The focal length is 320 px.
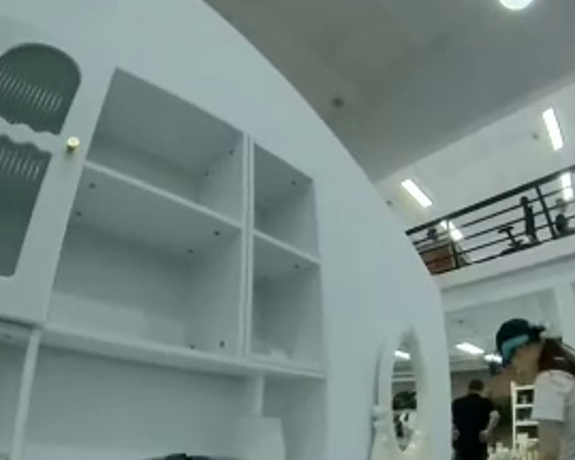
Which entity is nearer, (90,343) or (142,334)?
(90,343)

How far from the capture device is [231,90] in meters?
1.43

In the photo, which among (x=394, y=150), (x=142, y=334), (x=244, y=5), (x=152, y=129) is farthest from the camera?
(x=394, y=150)

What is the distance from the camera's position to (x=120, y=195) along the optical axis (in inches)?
23.89

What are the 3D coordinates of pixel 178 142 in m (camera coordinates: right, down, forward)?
(-0.296, -0.258, 0.885)

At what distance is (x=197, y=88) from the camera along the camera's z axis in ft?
4.10

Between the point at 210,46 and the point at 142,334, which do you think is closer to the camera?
the point at 142,334

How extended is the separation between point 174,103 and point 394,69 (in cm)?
395.4

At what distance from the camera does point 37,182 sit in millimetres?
430

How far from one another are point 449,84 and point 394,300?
345.5 centimetres

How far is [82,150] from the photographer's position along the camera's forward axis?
510mm

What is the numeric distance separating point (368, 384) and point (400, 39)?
3827 millimetres

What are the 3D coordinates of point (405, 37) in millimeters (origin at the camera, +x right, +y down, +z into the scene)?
(1427, -2202, 3689)

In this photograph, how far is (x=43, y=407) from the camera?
46.3cm

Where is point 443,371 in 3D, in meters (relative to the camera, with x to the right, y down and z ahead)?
(1.153, 0.936, 2.182)

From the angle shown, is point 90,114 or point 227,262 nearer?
point 90,114

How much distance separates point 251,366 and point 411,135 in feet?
15.14

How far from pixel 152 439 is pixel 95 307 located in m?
0.36

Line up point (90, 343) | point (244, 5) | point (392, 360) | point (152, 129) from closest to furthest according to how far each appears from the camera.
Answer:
1. point (90, 343)
2. point (152, 129)
3. point (392, 360)
4. point (244, 5)

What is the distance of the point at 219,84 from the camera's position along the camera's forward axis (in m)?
1.38

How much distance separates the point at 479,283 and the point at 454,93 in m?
2.38

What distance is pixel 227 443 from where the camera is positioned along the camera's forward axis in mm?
755

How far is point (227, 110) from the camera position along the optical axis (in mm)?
1335
